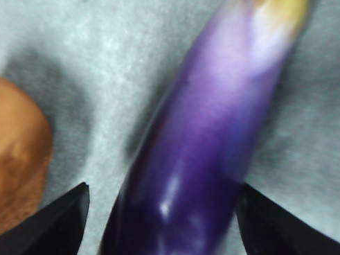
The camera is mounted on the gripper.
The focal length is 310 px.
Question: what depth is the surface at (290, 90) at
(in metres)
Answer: 0.115 m

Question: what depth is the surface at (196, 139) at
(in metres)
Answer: 0.091 m

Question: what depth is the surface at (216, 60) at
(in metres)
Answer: 0.090 m

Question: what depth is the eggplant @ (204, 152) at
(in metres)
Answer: 0.091 m

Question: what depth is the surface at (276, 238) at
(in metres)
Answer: 0.086 m

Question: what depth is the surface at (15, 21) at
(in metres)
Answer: 0.134 m

